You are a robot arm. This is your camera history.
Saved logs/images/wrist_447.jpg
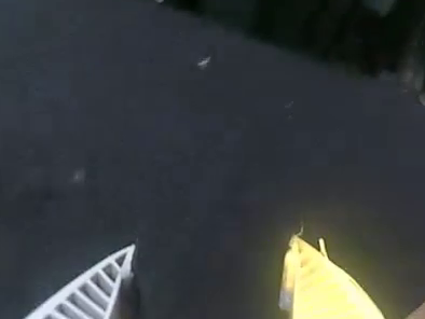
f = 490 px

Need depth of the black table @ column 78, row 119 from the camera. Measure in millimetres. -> Approximately 333 mm.
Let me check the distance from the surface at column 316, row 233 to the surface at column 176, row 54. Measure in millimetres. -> It comes to 185 mm.
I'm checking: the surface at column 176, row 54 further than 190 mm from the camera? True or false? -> true
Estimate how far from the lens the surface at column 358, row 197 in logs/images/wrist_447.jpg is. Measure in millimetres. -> About 339 mm.
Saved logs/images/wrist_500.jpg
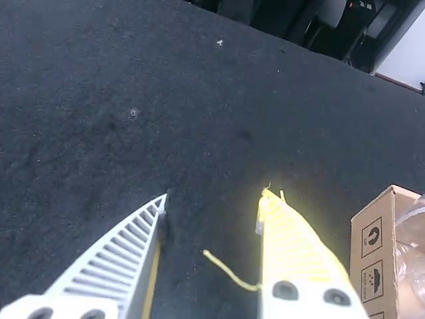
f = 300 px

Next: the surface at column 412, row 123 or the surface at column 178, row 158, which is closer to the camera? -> The surface at column 178, row 158 is nearer the lens.
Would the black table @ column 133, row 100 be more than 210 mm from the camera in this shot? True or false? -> true
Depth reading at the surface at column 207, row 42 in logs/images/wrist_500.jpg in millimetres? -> The depth is 366 mm.
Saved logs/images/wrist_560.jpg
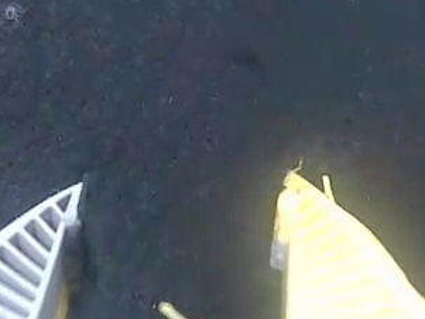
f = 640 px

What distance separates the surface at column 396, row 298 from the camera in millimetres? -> Somewhere near 103 mm.
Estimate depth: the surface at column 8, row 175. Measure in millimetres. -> 227 mm.
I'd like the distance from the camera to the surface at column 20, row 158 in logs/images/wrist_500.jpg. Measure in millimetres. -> It's roughly 230 mm from the lens.
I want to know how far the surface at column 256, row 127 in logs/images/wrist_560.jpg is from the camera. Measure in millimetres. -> 266 mm.
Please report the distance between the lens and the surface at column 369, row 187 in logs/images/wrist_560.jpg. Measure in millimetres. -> The camera is 265 mm from the surface at column 369, row 187 in logs/images/wrist_560.jpg.
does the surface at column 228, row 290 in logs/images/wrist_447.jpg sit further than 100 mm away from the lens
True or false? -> true
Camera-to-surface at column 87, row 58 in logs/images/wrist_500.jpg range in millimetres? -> Roughly 312 mm from the viewpoint.
